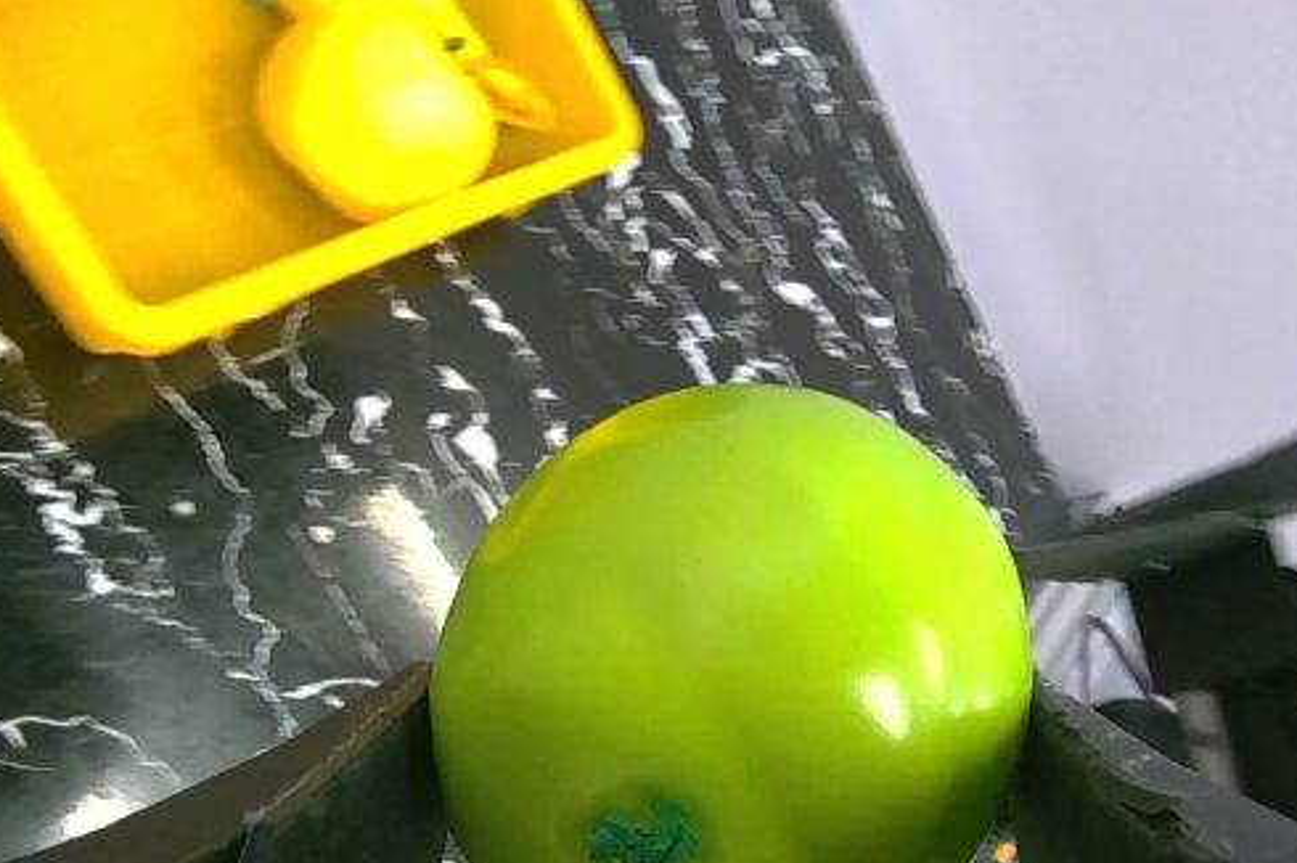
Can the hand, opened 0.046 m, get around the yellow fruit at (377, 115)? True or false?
false

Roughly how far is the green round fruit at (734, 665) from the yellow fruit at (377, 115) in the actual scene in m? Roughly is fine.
0.33 m

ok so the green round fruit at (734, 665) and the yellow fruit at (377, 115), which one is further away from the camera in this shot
the yellow fruit

